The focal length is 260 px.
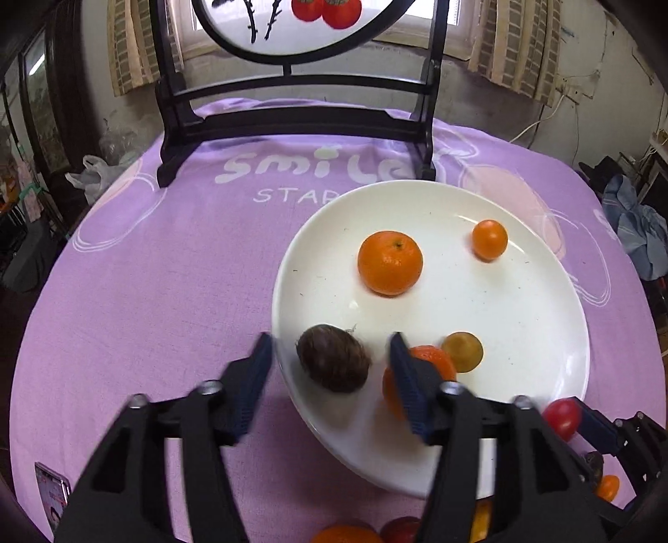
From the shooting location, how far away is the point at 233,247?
211 mm

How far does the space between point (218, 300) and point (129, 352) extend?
92 mm

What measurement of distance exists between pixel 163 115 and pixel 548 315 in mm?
500

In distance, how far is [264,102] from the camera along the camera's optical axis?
1.201 feet

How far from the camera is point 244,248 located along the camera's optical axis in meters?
0.210

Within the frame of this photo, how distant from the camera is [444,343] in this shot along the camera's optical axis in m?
0.144

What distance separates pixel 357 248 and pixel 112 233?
28.2 centimetres

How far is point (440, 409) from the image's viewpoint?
0.069 metres

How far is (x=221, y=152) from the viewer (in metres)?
0.317

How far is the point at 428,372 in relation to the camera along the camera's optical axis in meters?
0.087

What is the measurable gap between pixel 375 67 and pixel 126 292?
925mm

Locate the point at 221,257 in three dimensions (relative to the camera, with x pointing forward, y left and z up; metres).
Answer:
(0.205, 0.093, 0.015)

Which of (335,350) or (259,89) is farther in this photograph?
(259,89)

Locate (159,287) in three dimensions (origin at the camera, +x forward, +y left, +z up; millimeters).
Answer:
(187, 148, -11)

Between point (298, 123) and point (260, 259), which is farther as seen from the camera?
point (298, 123)

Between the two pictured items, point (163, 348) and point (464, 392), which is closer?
point (464, 392)

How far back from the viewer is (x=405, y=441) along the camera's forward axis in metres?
0.122

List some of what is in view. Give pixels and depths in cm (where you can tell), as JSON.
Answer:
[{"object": "red tomato", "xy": [561, 416]}, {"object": "yellow-brown fruit", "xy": [462, 352], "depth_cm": 13.7}, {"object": "white plate", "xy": [522, 317], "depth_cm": 17.0}, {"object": "small tangerine", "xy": [489, 239], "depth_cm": 18.9}, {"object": "phone", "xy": [52, 489]}, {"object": "brown kiwi-like fruit", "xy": [334, 358], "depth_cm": 12.8}]
